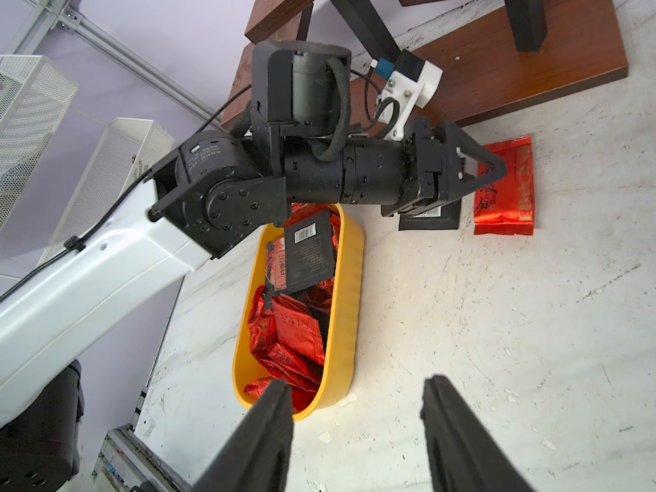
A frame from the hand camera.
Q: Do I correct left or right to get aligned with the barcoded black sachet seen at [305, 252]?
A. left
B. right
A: A
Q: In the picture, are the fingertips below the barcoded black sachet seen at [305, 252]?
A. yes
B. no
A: A
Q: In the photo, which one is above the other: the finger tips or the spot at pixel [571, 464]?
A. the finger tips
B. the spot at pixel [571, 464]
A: A
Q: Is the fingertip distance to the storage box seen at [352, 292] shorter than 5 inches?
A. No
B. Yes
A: A
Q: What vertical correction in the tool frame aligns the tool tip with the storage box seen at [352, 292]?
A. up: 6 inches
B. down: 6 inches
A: B
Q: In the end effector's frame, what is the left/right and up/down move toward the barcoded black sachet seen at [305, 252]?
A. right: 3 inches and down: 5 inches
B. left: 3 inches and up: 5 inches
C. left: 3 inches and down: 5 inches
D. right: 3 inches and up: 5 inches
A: C
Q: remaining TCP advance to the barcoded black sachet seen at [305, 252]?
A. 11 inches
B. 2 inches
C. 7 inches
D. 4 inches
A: A
